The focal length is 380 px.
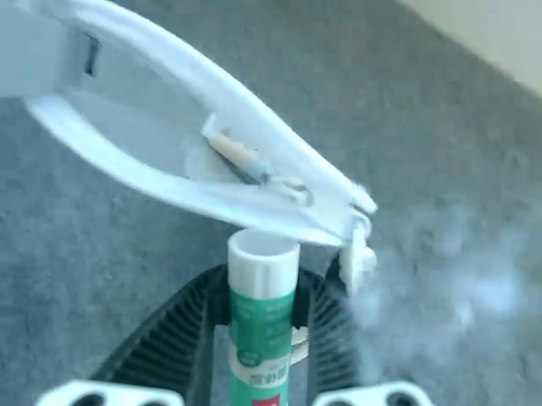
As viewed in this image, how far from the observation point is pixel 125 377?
0.08 m

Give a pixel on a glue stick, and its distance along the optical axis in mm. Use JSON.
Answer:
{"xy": [262, 329], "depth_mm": 114}

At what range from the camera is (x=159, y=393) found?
7.3 cm

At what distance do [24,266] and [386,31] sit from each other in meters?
0.41

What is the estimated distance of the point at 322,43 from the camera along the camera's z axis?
1.345 ft

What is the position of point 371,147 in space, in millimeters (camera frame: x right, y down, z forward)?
(81, -50, 343)

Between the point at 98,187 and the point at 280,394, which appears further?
the point at 98,187

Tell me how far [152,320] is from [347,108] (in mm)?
309

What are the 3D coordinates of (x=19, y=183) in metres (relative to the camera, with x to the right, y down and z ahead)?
(-0.202, -0.016, 0.295)

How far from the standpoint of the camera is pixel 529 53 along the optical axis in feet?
1.32

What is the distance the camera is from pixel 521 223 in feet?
1.04

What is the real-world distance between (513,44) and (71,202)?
458 mm

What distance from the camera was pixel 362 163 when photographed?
1.094ft

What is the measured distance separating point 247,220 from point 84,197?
0.22m

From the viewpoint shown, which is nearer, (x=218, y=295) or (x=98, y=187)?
(x=218, y=295)

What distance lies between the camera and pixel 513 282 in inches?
11.40

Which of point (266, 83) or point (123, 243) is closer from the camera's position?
point (123, 243)

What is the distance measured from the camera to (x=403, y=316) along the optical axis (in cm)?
26.9
